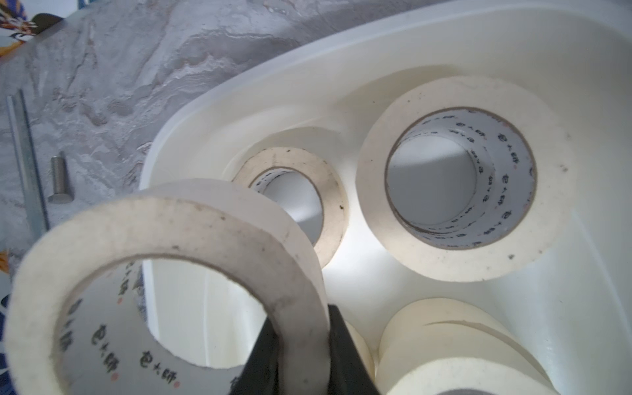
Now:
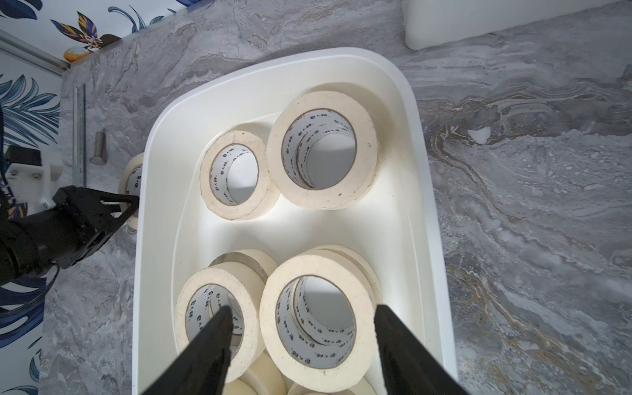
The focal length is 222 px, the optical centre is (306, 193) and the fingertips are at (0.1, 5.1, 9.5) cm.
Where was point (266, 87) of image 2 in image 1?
[332, 76]
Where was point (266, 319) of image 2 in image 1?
out of view
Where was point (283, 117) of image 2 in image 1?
[381, 128]
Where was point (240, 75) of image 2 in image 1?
[297, 60]
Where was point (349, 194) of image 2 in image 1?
[531, 255]
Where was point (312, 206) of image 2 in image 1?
[458, 277]
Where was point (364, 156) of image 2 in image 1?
[554, 189]
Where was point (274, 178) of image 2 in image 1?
[373, 227]
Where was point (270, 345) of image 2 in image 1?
out of view
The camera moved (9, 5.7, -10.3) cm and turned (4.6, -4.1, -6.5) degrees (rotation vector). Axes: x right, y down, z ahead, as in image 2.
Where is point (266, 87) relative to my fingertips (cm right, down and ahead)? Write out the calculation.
Match in image 1: (332, 76)
Lens distortion: small
Without the rotation = (332, 76) rotated by (-4.6, 4.1, 6.5) degrees = (359, 101)
Disparity in x = 359 − 266 = 93 px
Pixels from centre = 359 − 306 = 53 px
Depth = (focal length × move right − pixels from centre × move ahead) / disparity = (222 × 9 − 53 × (-10.3)) / 93 = (1998 − (-545.9)) / 93 = 2543.9 / 93 = 27.4 cm
Right of the camera ≈ -4.9 cm
Down from the camera ≈ -12.2 cm
Offset = (right, down, depth) − fingertips = (-4.9, -12.2, 27.4) − (0.1, 5.1, 9.5) = (-5.0, -17.3, 17.9) cm
Between the fingers? no
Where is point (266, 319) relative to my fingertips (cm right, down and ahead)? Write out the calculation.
Match in image 1: out of view, so can't triangulate
Depth ≈ 23.1 cm
Right of the camera ≈ -4.2 cm
Down from the camera ≈ 12.3 cm
Offset = (right, down, depth) − fingertips = (-4.2, 12.3, 23.1) − (0.1, 5.1, 9.5) = (-4.3, 7.2, 13.6) cm
Between the fingers? no
